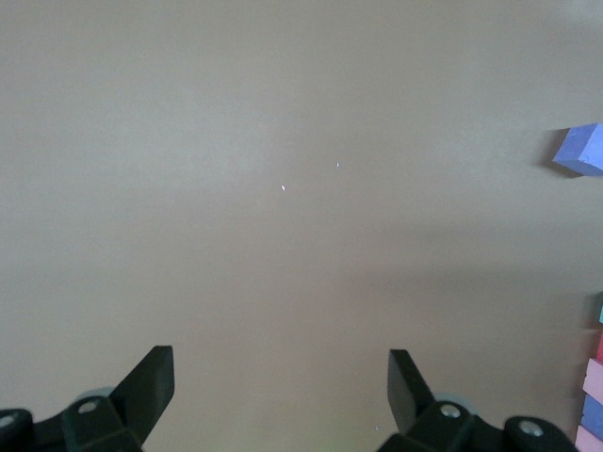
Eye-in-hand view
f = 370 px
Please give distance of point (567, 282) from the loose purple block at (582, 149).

approximately 23.5 centimetres

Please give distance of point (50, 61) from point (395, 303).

approximately 72.1 centimetres

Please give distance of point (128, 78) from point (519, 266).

approximately 74.3 centimetres

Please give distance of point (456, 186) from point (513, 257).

approximately 16.1 centimetres

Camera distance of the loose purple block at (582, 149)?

approximately 54.6 centimetres

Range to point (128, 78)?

approximately 60.9 centimetres

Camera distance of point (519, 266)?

approximately 63.2 centimetres

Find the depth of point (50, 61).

approximately 60.9 centimetres

